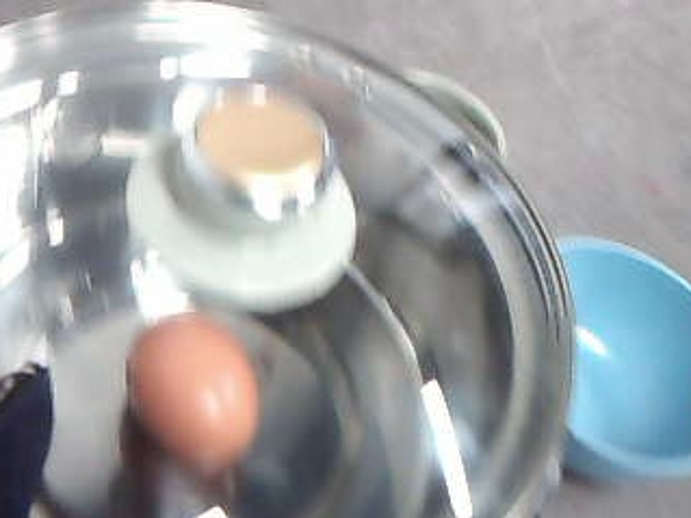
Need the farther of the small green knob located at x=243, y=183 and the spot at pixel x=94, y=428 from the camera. spot at pixel x=94, y=428
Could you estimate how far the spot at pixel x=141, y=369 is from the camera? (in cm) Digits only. 35.2
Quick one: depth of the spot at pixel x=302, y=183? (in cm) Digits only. 27.8
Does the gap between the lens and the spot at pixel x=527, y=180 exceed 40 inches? No.
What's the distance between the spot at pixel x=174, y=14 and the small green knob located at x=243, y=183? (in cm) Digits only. 14.1
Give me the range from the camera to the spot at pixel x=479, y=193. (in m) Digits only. 0.382
